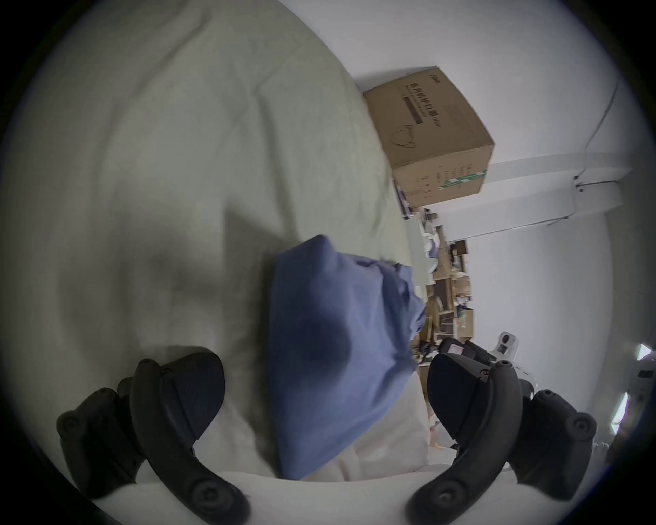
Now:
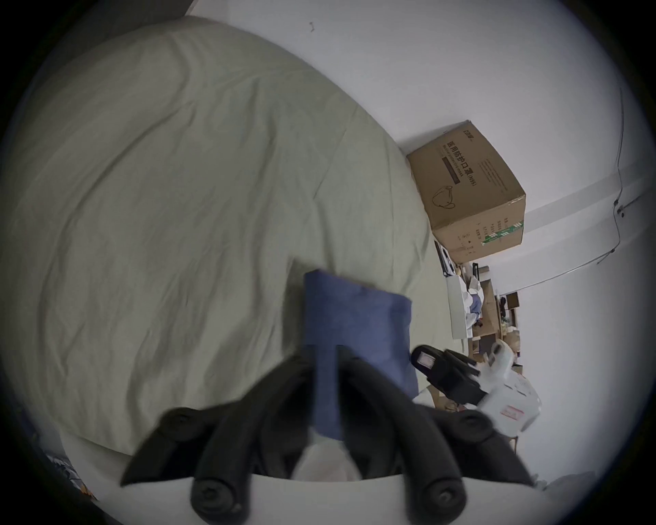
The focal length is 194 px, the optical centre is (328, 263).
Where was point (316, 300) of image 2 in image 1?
moved
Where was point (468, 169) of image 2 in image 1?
[433, 110]
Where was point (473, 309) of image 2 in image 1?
[431, 254]
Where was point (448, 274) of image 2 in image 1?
[407, 217]
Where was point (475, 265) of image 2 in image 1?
[426, 210]
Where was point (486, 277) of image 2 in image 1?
[437, 222]
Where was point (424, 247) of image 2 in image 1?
[386, 184]
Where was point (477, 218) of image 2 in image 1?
[440, 161]
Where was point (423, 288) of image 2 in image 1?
[389, 231]
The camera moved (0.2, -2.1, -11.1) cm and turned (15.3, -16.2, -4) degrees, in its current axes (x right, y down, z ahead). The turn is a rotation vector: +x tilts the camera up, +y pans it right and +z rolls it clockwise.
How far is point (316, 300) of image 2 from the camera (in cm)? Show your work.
Match in image 1: it moved, so can't triangulate
Depth by eye: about 21.7 cm
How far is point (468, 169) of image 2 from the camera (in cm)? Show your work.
Match in image 1: (433, 110)
Lens distortion: too large to triangulate
Depth by eye: about 73.6 cm
